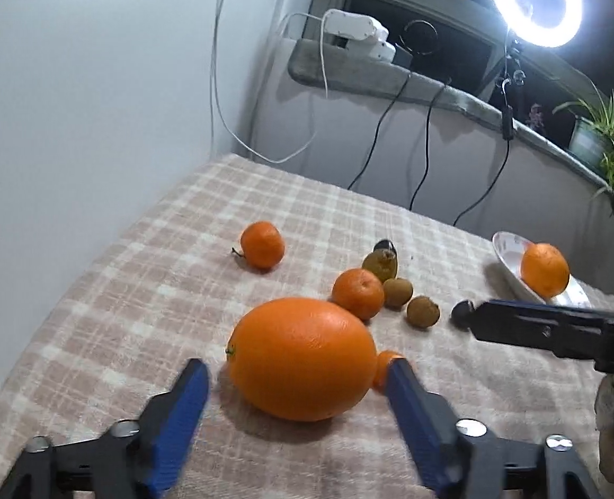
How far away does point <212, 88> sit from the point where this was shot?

351 millimeters

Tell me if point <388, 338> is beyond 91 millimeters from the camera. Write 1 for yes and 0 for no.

1

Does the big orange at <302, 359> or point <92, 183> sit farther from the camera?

Point <92, 183>

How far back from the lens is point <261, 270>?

258 millimeters

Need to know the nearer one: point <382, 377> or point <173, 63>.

Point <382, 377>

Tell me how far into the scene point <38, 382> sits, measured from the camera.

125 millimeters

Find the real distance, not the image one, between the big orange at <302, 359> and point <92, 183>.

186 millimeters

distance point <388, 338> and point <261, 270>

111 millimeters

